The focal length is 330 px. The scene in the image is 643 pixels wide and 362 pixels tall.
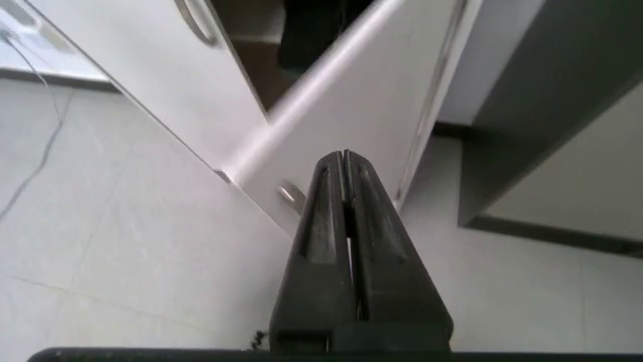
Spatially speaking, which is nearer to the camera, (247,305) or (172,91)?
(172,91)

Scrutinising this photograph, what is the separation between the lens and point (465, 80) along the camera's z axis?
2.834ft

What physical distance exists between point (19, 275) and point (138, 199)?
48.0cm

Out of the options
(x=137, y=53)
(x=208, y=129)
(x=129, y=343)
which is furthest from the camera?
(x=129, y=343)

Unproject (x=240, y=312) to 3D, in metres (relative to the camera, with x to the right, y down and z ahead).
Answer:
(-0.246, 0.410, 1.016)

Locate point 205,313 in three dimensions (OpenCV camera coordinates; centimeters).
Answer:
(-35.9, 41.8, 102.7)

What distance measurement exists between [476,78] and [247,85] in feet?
2.02

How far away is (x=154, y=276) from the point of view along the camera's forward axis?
1.09m

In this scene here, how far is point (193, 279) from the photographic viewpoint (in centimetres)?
106.9

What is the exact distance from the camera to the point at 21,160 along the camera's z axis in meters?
1.32

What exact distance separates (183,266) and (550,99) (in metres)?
1.07

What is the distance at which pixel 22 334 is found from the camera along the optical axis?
1084mm

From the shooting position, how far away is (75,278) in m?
1.12

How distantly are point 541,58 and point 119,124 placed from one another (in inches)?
54.57

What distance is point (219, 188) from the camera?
45.65 inches

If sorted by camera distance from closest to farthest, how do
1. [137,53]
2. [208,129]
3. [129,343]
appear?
1. [137,53]
2. [208,129]
3. [129,343]

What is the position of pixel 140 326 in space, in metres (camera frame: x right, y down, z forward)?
(-0.571, 0.466, 1.040)

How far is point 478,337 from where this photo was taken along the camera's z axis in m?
0.91

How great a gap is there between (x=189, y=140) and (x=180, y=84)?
0.26 m

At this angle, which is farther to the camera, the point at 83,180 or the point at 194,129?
the point at 83,180

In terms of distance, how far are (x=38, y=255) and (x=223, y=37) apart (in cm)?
122.8

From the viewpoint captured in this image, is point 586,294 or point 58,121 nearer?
point 586,294

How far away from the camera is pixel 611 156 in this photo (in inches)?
19.56
